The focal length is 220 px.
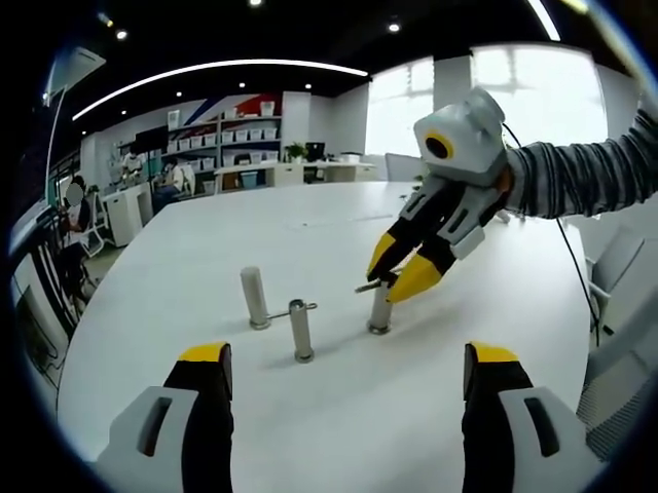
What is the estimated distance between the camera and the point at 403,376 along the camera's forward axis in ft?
0.54

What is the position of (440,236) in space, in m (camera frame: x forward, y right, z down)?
(0.165, 0.079, -0.012)

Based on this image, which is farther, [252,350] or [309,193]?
[309,193]

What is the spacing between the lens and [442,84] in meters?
2.12

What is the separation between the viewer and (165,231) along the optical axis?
44.8cm

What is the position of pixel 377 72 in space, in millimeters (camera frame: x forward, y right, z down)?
(3292, 715, -3656)

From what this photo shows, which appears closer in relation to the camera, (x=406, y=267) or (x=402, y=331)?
(x=406, y=267)

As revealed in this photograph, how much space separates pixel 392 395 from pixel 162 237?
0.58 metres

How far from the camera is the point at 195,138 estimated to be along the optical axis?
11.339 ft

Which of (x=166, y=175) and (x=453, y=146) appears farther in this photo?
(x=166, y=175)

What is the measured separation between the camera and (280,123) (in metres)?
4.28

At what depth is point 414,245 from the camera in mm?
201

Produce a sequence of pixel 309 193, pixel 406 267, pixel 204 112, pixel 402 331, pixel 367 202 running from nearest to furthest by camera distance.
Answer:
pixel 406 267
pixel 402 331
pixel 367 202
pixel 309 193
pixel 204 112

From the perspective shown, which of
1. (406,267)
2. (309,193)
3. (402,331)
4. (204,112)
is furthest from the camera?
(204,112)

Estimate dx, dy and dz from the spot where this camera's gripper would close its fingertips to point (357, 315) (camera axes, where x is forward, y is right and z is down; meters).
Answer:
(0.122, 0.013, 0.014)

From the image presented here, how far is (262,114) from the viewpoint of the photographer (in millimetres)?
4026

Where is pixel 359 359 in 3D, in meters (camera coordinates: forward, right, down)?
(0.182, 0.015, 0.099)

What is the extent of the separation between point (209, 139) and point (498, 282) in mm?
5197

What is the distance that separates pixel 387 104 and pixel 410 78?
73.1 centimetres

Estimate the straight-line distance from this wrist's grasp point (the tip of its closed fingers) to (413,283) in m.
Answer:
0.08

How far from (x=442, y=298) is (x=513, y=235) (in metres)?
0.51

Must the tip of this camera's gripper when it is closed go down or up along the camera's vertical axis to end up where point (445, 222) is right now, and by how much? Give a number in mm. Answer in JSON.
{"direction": "up", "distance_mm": 84}

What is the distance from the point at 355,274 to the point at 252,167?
3.12 m

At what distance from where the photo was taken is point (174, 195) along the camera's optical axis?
2834 mm

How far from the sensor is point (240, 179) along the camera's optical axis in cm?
401.5

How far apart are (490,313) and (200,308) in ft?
1.22

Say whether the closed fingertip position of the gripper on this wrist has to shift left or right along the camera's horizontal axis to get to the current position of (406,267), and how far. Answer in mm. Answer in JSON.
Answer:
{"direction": "right", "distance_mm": 49}
